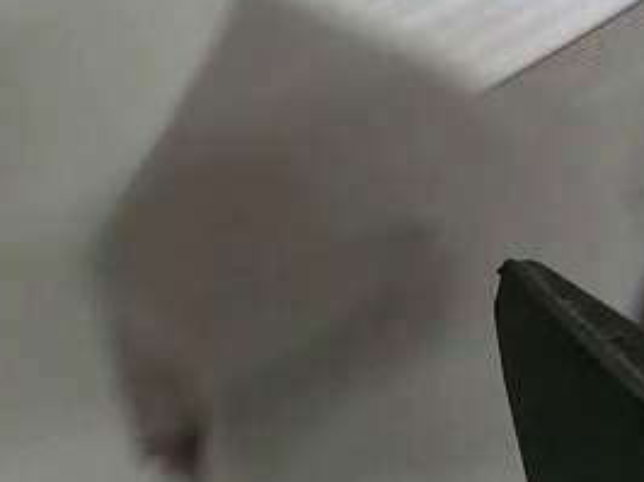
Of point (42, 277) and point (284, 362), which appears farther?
point (284, 362)

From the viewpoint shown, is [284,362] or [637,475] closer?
[637,475]

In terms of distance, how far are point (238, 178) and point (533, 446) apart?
71 millimetres

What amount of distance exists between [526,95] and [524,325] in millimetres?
58

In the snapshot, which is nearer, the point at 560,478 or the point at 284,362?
the point at 560,478

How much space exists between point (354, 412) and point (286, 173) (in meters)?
0.062

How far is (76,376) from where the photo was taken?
0.186 meters

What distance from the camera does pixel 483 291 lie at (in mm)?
201

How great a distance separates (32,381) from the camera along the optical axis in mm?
185

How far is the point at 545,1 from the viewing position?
0.169 meters

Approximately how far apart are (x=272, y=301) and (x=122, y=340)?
30 millimetres

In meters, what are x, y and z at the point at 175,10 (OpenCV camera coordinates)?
(-0.024, -0.038, 0.153)

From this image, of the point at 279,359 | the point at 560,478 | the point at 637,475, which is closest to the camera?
the point at 637,475

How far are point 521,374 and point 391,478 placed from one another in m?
0.092

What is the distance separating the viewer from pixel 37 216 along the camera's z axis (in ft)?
0.545

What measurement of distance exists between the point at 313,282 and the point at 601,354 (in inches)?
3.53

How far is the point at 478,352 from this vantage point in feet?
0.686

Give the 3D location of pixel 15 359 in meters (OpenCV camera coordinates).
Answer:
(-0.059, 0.023, 0.181)

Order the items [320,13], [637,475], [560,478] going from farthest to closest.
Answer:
[320,13]
[560,478]
[637,475]

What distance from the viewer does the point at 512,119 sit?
0.591 ft

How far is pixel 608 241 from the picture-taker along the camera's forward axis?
20.1 centimetres

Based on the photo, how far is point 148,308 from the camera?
18.3 cm

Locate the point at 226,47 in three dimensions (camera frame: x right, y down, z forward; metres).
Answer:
(-0.016, -0.033, 0.158)
